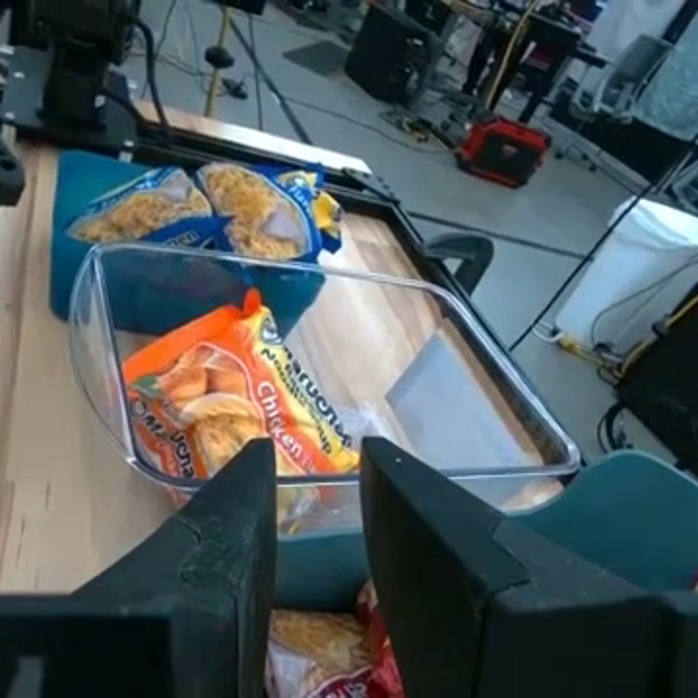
What forward distance along the gripper's pointing direction separates the fingertips from the large teal bin @ (633, 516) in mm?
Answer: 172 millimeters
The large teal bin @ (633, 516), left or right of the fingertips, and how much in mm?
Answer: right: 175 millimeters
